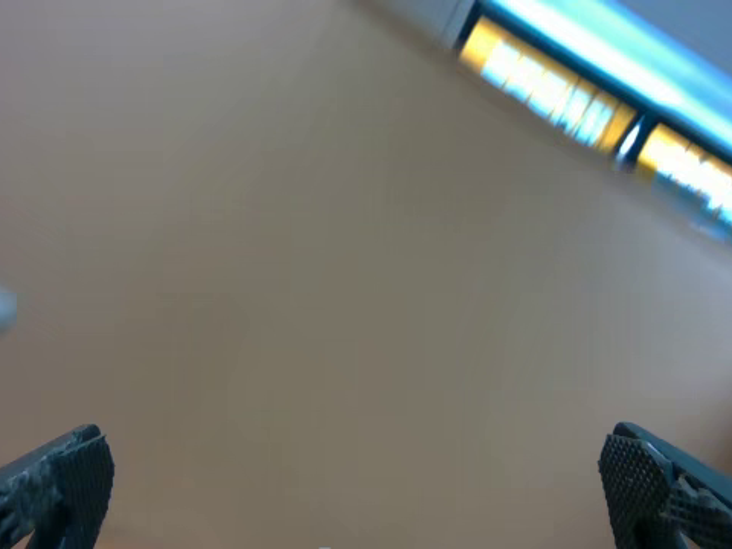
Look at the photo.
Input: What's the 3D distance the surface at (635, 382) to the surface at (287, 458) in meters? Tell me briefly.
Output: Close to 0.555 meters.
Input: Measure the surface at (432, 322) to the surface at (700, 44), straight line. I need it in meters. Tell me briefly.
Output: About 1.505 meters.
Input: For the surface at (28, 48) and the surface at (673, 461), which is farther from the camera? Tell me briefly.
Output: the surface at (28, 48)
Input: How far from the camera would you say the surface at (635, 382) is in meters? Tell me briefly.
Output: Depth: 0.788 meters.
Input: How far is the surface at (673, 461) from the surface at (578, 497) in meters? Tell me briefly.
Output: 0.815 meters or so.
Input: I want the one farther from the camera, the surface at (287, 458) or the surface at (700, 44). Tell me briefly.
Output: The surface at (700, 44), I'd say.
